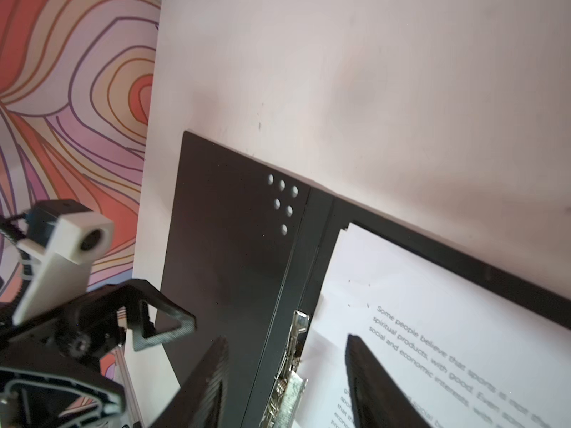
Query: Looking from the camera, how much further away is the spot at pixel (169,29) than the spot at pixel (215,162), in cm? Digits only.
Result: 10.4
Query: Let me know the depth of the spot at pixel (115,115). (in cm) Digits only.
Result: 46.3
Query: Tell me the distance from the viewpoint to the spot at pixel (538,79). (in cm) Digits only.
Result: 9.6
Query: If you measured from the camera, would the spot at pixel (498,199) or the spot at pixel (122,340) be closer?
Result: spot at pixel (498,199)
